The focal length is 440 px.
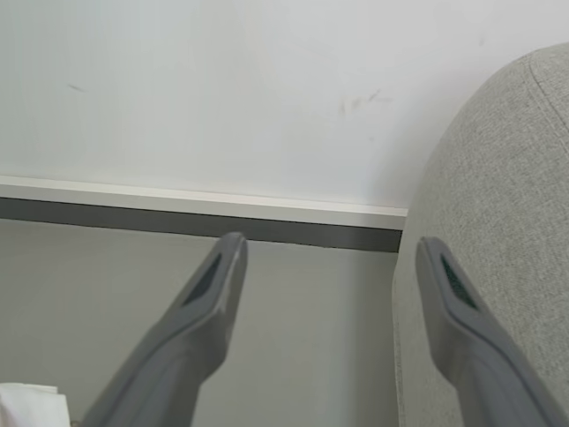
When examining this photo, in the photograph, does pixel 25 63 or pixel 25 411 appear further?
pixel 25 63

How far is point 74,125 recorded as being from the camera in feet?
1.61

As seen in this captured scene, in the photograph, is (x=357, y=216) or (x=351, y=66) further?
(x=357, y=216)

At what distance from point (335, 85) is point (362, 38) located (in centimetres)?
5.1

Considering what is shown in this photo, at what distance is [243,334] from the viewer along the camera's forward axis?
46.2 centimetres

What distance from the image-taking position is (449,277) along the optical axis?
0.285ft

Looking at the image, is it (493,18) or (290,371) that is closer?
(493,18)

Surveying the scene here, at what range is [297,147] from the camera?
1.535 ft

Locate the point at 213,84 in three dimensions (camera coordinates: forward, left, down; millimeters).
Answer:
(432, 70, -127)

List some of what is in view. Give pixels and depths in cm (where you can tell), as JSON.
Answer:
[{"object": "white wall", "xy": [214, 2], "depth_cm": 38.0}, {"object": "dark band", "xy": [39, 210]}, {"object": "white skirting board", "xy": [83, 191], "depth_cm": 53.3}]

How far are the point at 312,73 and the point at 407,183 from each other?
0.543ft

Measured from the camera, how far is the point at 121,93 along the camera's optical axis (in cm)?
45.4

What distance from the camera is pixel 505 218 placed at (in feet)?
0.58

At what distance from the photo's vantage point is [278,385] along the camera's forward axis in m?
0.42

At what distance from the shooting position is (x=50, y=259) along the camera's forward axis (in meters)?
0.53

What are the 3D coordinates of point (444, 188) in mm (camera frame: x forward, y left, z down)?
(247, -95, -15)

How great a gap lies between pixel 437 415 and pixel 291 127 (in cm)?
32.7

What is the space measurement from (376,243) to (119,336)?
12.21 inches
